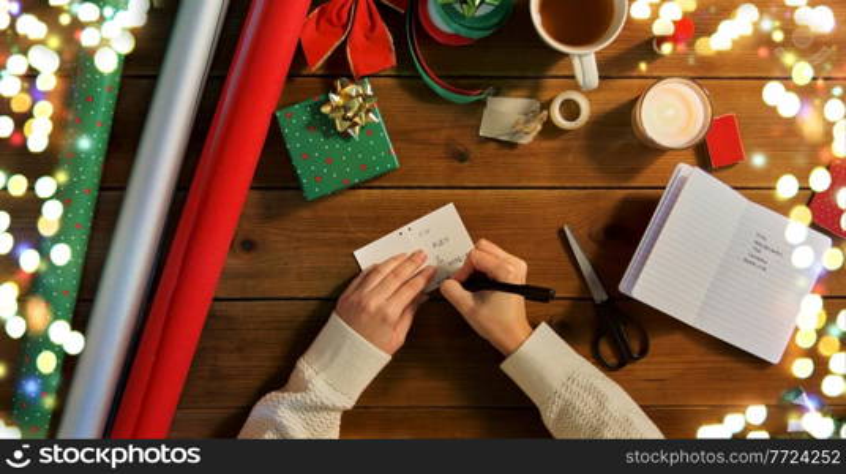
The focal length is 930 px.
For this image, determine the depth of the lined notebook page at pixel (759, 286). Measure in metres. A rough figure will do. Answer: 0.93m
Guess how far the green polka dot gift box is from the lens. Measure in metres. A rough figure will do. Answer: 0.92m
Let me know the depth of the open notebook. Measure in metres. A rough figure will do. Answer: 0.93m
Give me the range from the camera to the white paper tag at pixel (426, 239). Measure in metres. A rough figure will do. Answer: 0.93m
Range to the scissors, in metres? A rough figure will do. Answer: 0.93m
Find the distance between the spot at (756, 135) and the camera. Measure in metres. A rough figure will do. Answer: 0.95m
